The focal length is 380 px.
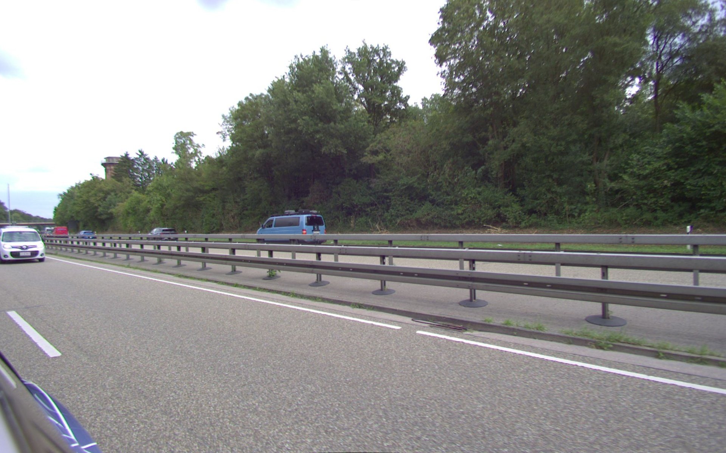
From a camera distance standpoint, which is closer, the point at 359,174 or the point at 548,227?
the point at 548,227

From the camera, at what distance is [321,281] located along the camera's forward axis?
30.5ft

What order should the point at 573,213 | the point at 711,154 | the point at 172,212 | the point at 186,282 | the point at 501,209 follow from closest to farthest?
the point at 186,282 → the point at 711,154 → the point at 573,213 → the point at 501,209 → the point at 172,212

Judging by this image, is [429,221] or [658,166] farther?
[429,221]

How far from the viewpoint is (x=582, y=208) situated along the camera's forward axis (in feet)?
71.3

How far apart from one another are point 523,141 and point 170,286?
21.6 metres

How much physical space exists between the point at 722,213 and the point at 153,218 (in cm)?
6998

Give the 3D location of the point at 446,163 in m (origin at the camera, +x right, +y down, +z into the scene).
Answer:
(6.50, -4.39, 27.42)

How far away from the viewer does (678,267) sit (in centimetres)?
477

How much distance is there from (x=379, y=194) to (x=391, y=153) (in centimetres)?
621

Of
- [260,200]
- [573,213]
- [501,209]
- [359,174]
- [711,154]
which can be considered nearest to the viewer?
[711,154]

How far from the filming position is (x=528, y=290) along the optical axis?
5709 mm

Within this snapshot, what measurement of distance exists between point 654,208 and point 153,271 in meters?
23.6

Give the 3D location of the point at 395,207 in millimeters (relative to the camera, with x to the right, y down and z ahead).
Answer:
(3029, -1351, 30198)

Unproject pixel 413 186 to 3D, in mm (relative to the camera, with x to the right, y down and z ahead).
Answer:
(4160, -2771, 27898)

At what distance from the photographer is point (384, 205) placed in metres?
31.7

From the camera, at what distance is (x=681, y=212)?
61.0 feet

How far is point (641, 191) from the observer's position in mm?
19429

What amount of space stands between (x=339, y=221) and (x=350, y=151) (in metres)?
19.8

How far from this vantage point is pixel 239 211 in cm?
4444

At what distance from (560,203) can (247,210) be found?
33.9 metres

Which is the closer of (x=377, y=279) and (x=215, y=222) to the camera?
(x=377, y=279)

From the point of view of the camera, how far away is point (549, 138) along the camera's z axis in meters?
22.1
